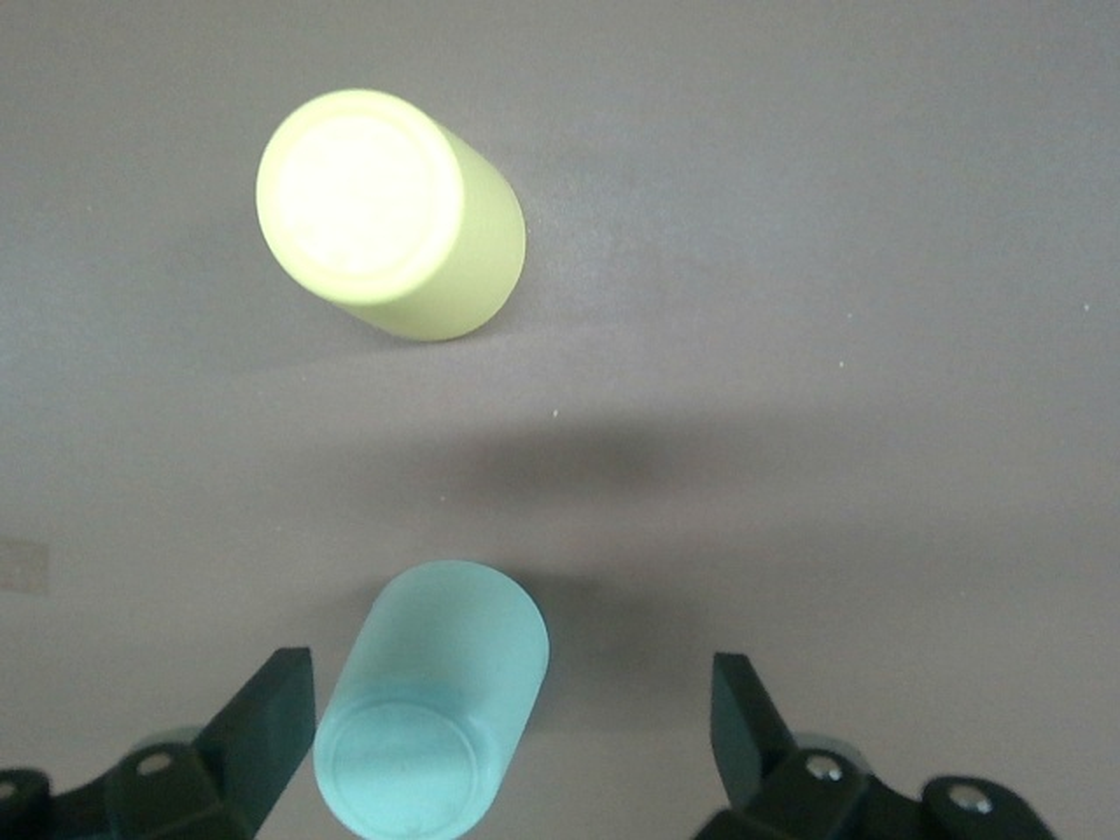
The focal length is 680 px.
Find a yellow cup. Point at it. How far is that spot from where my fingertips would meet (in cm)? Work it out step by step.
Where the fingertips would meet: pixel (519, 669), depth ≈ 16.4 cm
Yellow cup: pixel (387, 217), depth ≈ 17.9 cm
Ahead = object depth − fingertip depth = 17.9 − 16.4 = 1.5 cm
Right of the fingertips ≈ -3.6 cm
Down from the fingertips ≈ -11.4 cm
Distance = √(ahead² + right² + down²) = √(1.5² + (-3.6)² + (-11.4)²) = 12.0 cm
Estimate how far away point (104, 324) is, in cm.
26.9
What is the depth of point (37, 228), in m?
0.266
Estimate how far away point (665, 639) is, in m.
0.275
